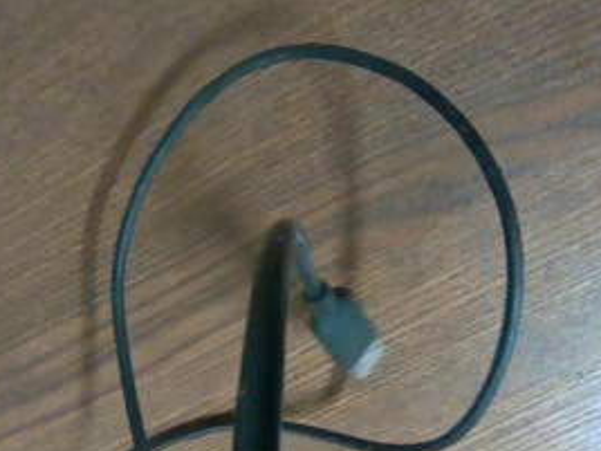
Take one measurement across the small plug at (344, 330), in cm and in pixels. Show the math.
Physical size ≈ 3.0 cm
Opposite edges: (319, 294), (371, 368)
Apparent size = √((371 − 319)² + (368 − 294)²) = 90 px
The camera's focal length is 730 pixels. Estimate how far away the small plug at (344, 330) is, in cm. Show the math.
Distance from the camera = focal length × physical size / apparent size = 730 × 3.0 / 90 = 24.3 cm
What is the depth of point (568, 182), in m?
0.224
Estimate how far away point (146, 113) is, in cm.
23.5
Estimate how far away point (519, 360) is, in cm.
23.4
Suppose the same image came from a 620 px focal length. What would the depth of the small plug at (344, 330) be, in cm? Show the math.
Distance from the camera = focal length × physical size / apparent size = 620 × 3.0 / 90 = 20.7 cm
